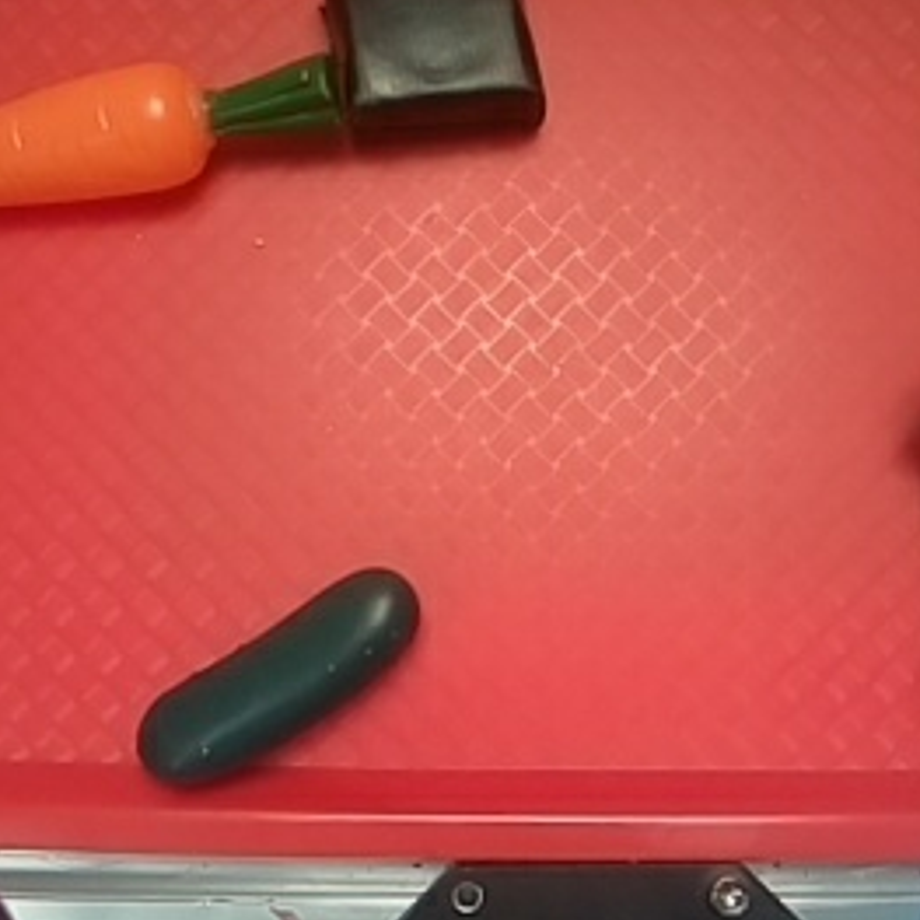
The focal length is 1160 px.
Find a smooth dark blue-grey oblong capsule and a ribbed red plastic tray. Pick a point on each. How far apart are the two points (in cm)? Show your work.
Smooth dark blue-grey oblong capsule: pixel (278, 676), depth: about 27.6 cm
Ribbed red plastic tray: pixel (428, 795), depth: about 28.3 cm
Offset in the image plane: about 4.7 cm
Depth offset = 28.3 - 27.6 = 0.7 cm
Total distance = sqrt(offset in the image plane^2 + depth offset^2) = sqrt(4.7^2 + 0.7^2) = 4.8 cm
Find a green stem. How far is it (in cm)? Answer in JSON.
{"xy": [278, 99], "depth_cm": 29.2}
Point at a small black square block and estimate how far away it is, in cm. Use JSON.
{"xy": [432, 36], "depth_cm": 28.8}
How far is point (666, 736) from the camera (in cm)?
29.1
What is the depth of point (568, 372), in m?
0.299
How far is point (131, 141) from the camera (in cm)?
29.1
